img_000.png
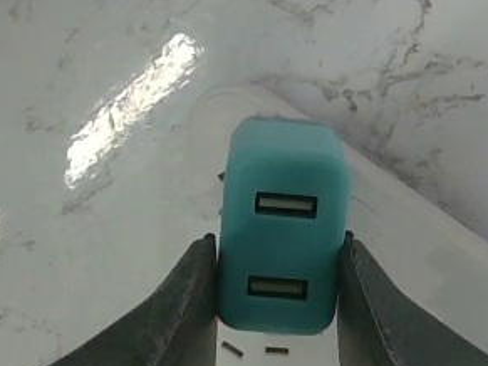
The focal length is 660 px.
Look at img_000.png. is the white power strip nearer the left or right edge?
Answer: right
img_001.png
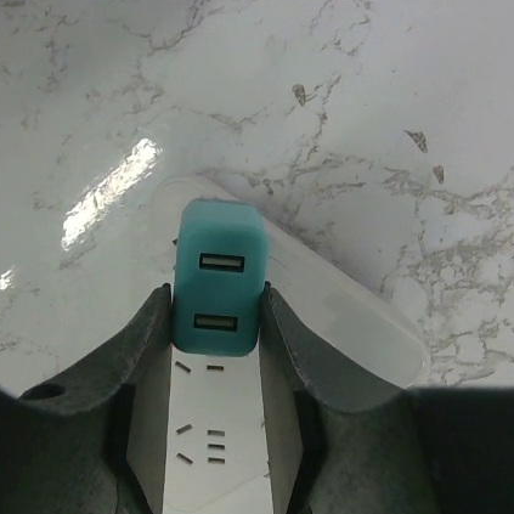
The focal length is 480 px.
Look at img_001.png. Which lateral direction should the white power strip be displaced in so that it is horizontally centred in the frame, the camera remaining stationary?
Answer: left
